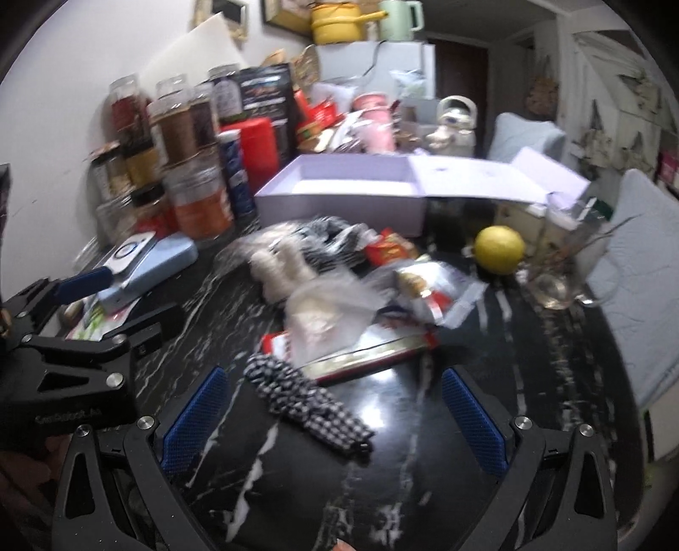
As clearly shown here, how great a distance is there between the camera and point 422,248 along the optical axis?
312 millimetres

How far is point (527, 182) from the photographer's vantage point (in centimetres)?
31.9

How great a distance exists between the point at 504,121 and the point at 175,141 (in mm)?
999

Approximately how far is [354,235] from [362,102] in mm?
464

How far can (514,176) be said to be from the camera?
1.100ft

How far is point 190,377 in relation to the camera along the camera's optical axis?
19.1 cm

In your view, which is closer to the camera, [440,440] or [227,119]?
[440,440]

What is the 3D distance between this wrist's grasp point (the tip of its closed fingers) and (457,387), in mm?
61

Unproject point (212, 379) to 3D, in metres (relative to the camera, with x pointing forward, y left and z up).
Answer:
(0.095, 0.050, -0.037)

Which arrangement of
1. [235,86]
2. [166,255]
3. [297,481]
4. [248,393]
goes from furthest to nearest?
[235,86] > [166,255] > [248,393] > [297,481]

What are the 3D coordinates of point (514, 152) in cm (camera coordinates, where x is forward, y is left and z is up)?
(60.8, -57.9, 44.0)

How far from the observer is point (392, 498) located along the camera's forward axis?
11.9cm

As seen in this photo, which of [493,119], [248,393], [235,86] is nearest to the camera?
[248,393]

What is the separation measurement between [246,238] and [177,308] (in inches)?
6.41

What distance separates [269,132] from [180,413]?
17.61 inches

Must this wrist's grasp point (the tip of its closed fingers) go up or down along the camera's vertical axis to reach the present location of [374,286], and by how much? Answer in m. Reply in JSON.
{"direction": "up", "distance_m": 0.039}

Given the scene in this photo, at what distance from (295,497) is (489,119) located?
424.9 cm

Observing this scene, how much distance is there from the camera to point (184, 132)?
0.859 feet

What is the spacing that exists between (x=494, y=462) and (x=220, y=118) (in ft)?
1.677

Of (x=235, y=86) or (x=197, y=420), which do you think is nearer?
(x=197, y=420)

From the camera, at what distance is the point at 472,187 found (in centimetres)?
29.7

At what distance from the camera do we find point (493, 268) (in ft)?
0.819

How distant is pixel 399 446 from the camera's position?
0.478 ft

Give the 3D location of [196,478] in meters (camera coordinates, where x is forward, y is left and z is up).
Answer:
(0.126, 0.096, -0.131)

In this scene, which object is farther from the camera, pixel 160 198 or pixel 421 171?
pixel 421 171

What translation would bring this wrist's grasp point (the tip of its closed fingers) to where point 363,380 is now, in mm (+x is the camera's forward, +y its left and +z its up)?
(58, -20, -32)

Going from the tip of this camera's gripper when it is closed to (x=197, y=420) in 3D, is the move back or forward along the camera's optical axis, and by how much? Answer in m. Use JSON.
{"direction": "back", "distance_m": 0.051}
